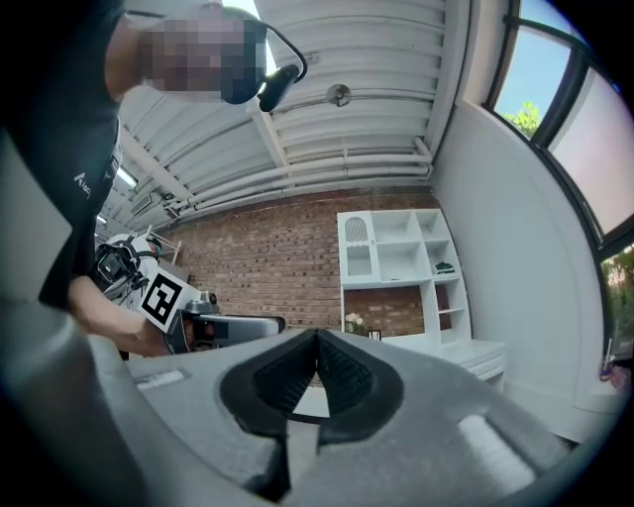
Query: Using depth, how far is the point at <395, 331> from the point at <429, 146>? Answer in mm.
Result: about 2126 millimetres
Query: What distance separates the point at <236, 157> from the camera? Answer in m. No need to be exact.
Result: about 1.76 metres
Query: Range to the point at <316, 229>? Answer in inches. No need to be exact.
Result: about 68 inches
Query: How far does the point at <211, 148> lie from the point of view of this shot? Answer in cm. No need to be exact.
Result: about 155 centimetres
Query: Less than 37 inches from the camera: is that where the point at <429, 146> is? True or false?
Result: false
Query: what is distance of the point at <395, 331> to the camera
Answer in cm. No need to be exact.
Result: about 116 centimetres
